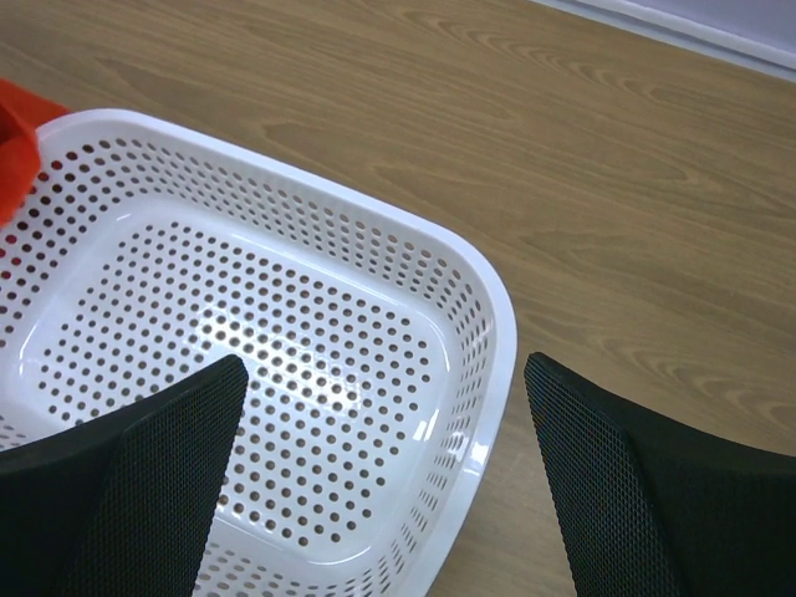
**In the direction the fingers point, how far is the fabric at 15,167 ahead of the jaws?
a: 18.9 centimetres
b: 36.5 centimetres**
a

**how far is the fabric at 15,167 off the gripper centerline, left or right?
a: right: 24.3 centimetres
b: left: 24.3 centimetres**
b

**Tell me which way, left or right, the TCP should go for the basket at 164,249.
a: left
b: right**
a

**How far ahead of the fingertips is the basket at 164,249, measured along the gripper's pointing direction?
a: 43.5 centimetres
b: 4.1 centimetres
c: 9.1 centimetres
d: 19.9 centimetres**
d

